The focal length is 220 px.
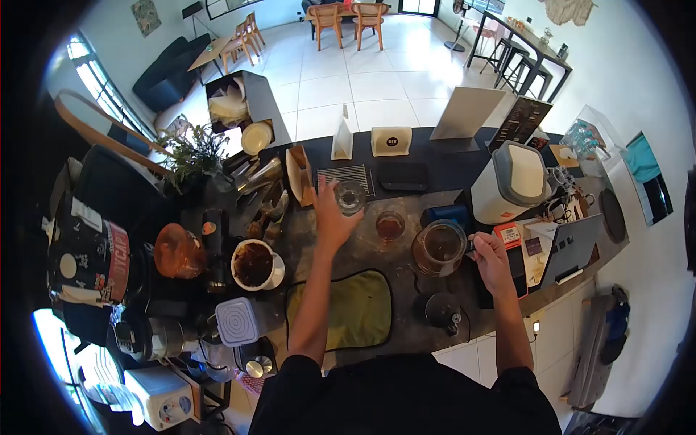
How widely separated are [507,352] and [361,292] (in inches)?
16.67

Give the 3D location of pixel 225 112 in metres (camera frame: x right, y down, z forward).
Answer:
(-0.281, -0.220, 0.356)

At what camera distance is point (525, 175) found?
1.301 ft

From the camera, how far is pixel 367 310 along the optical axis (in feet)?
1.953

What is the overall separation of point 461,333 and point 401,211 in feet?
1.415

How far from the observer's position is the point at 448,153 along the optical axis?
803mm

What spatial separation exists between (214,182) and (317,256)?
0.565 m

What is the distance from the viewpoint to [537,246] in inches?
20.89

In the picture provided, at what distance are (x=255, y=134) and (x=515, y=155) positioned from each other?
0.650 m

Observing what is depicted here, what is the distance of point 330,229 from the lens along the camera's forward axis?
46.1 centimetres

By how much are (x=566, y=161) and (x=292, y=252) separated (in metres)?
1.268

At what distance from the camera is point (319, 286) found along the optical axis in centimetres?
42.9

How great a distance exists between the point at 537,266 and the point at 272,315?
0.813m

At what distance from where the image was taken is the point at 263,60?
2976 millimetres

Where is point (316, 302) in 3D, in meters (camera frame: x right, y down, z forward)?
(-0.091, 0.164, 0.413)

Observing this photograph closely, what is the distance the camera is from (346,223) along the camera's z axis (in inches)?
19.10

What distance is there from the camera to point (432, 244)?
0.496 m

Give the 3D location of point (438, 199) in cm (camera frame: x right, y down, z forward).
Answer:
(25.4, -6.5, 71.5)
